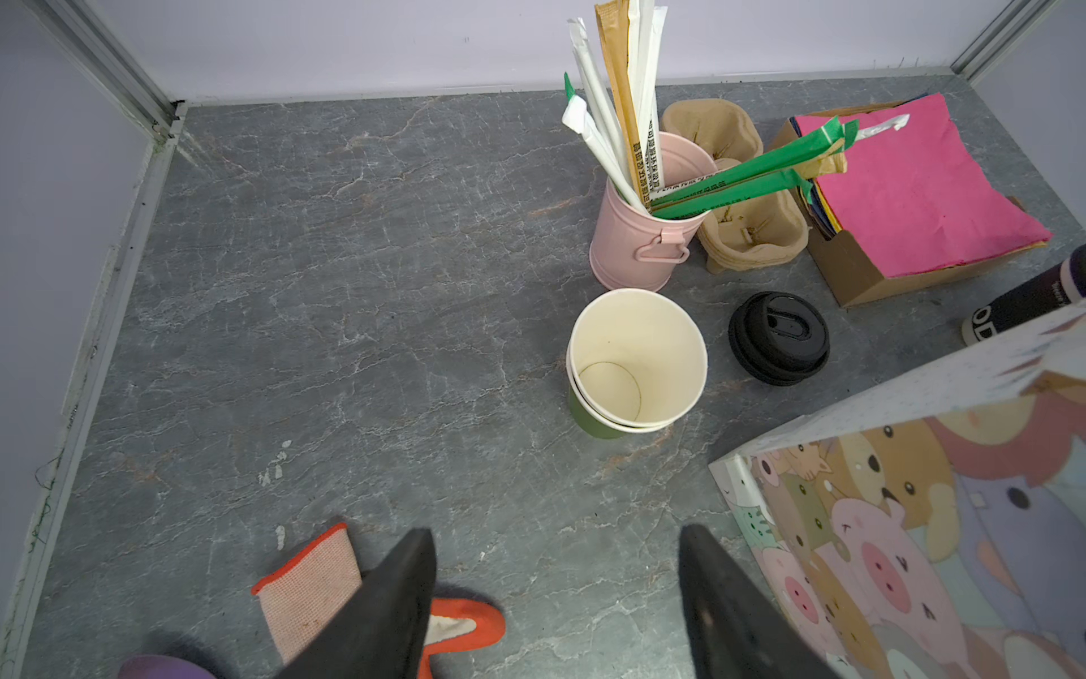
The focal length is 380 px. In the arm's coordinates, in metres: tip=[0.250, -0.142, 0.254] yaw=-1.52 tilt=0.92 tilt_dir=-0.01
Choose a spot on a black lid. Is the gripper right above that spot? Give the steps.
Black lid: pixel (778, 335)
Going straight down, the gripper lands at: (523, 537)
Gap right in the image ~ 0.233 m
Gap up in the image ~ 0.160 m
Image right, in the arm's axes = (cos(yaw), sin(yaw)) = (cos(-1.52), sin(-1.52)) = (0.051, -0.999)
Image up, in the arm's axes = (-sin(yaw), cos(yaw)) = (0.999, 0.051)
Move = gap right * image right + gap up * image up = 0.233 * (0.051, -0.999) + 0.160 * (0.999, 0.051) = (0.172, -0.225) m
New position = tip + move = (0.250, -0.142) + (0.172, -0.225) = (0.422, -0.367) m
Length of the move = sqrt(0.172**2 + (-0.225)**2) = 0.283 m
Lined up (within 0.02 m)? 0.283 >= 0.02, so no
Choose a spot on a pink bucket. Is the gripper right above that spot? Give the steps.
Pink bucket: pixel (639, 246)
Going straight down, the gripper lands at: (523, 537)
Gap right in the image ~ 0.092 m
Gap up in the image ~ 0.215 m
Image right, in the arm's axes = (cos(yaw), sin(yaw)) = (cos(-1.52), sin(-1.52)) = (0.051, -0.999)
Image up, in the arm's axes = (-sin(yaw), cos(yaw)) = (0.999, 0.051)
Move = gap right * image right + gap up * image up = 0.092 * (0.051, -0.999) + 0.215 * (0.999, 0.051) = (0.219, -0.081) m
New position = tip + move = (0.250, -0.142) + (0.219, -0.081) = (0.469, -0.223) m
Length of the move = sqrt(0.219**2 + (-0.081)**2) = 0.233 m
Lined up (within 0.02 m)? 0.233 >= 0.02, so no
